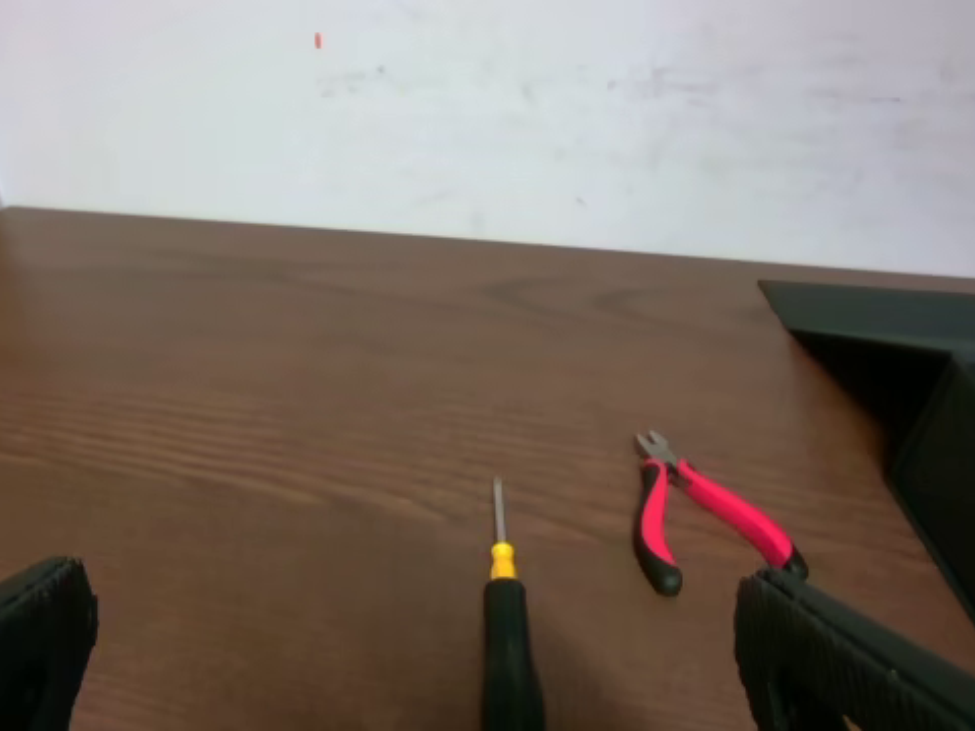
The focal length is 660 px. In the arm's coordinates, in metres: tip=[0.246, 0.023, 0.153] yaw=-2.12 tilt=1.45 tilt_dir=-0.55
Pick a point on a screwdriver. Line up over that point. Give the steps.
Screwdriver: at (514, 699)
Going straight down, the gripper lands: below the image
Offset right in the image ~ 0.038 m
Offset up in the image ~ 0.075 m
Image right, in the arm's axes = (cos(yaw), sin(yaw)) = (cos(-2.12), sin(-2.12)) = (-0.522, -0.853)
Image up, in the arm's axes = (-sin(yaw), cos(yaw)) = (0.853, -0.522)
Move = offset right * image right + offset up * image up = 0.038 * (-0.522, -0.853) + 0.075 * (0.853, -0.522) = (0.044, -0.072) m
New position = tip + move = (0.246, 0.023) + (0.044, -0.072) = (0.290, -0.049) m
Distance to move = sqrt(0.044**2 + (-0.072)**2) = 0.084 m
Lined up before moving (within 0.02 m)? 0.084 >= 0.02, so no
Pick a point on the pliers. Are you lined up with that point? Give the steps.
Pliers: at (667, 470)
Going straight down, the gripper lands: below the image
Offset right in the image ~ 0.136 m
Offset up in the image ~ 0.204 m
Image right, in the arm's axes = (cos(yaw), sin(yaw)) = (cos(-2.12), sin(-2.12)) = (-0.522, -0.853)
Image up, in the arm's axes = (-sin(yaw), cos(yaw)) = (0.853, -0.522)
Move = offset right * image right + offset up * image up = 0.136 * (-0.522, -0.853) + 0.204 * (0.853, -0.522) = (0.103, -0.222) m
New position = tip + move = (0.246, 0.023) + (0.103, -0.222) = (0.349, -0.199) m
Distance to move = sqrt(0.103**2 + (-0.222)**2) = 0.245 m
Lined up (within 0.02 m)? 0.245 >= 0.02, so no
